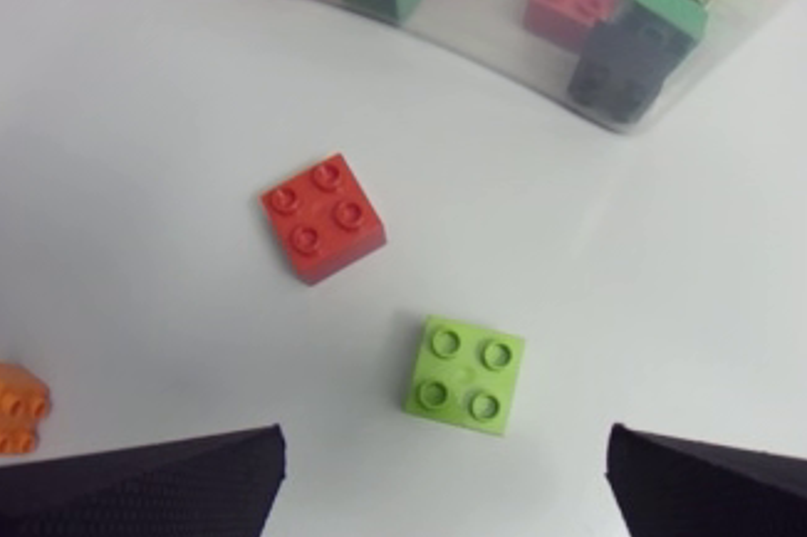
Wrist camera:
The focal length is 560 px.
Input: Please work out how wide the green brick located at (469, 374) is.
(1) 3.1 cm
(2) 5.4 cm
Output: 1
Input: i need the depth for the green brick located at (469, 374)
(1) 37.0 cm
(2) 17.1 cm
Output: 2
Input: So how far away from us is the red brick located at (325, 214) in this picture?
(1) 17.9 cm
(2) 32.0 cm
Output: 1
